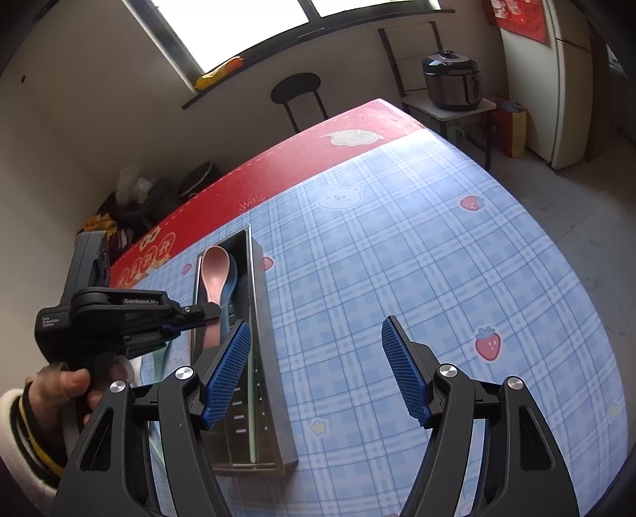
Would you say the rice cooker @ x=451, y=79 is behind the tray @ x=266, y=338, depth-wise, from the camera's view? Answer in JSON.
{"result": true}
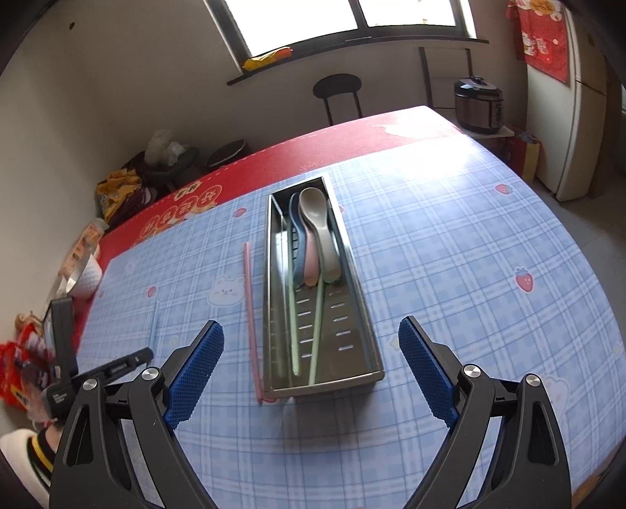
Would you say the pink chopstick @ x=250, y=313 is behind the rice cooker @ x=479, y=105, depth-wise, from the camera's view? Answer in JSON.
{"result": false}
